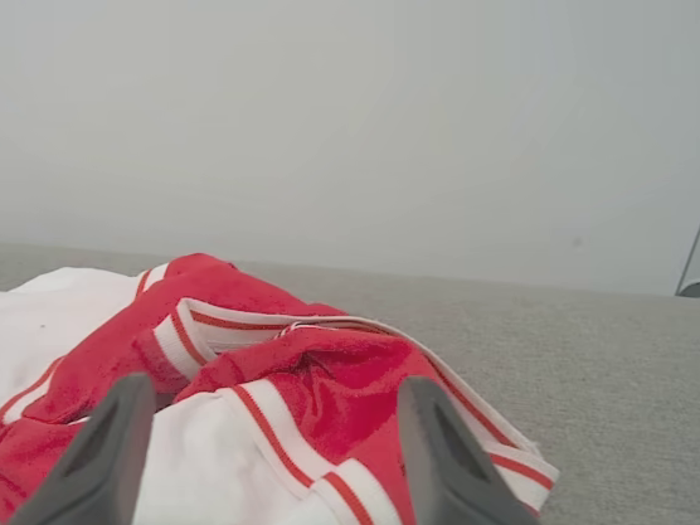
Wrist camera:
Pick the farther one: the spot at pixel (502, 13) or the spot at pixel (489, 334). The spot at pixel (502, 13).
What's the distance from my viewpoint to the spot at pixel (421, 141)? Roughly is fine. 58 cm.
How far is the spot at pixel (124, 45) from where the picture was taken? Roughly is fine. 55 cm.
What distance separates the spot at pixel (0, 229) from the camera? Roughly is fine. 63 cm.
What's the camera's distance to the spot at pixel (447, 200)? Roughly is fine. 60 cm.
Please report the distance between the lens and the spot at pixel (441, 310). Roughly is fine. 37 cm.
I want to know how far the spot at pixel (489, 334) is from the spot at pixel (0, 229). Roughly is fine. 53 cm.
